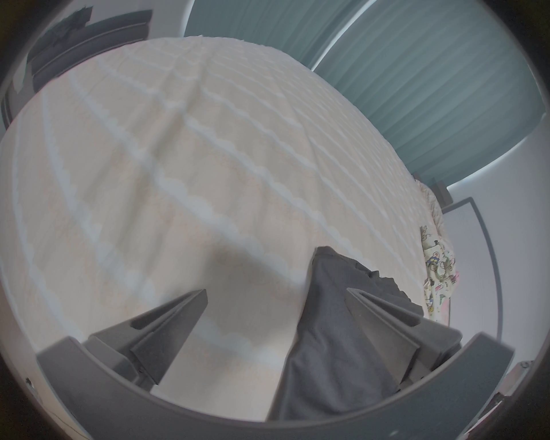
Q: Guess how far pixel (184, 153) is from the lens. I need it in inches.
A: It's 4.9 inches away.
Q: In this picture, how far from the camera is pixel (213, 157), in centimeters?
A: The camera is 14.0 centimeters from pixel (213, 157).
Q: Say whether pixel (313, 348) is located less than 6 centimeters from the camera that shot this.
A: No
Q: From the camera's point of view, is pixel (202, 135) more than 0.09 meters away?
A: Yes
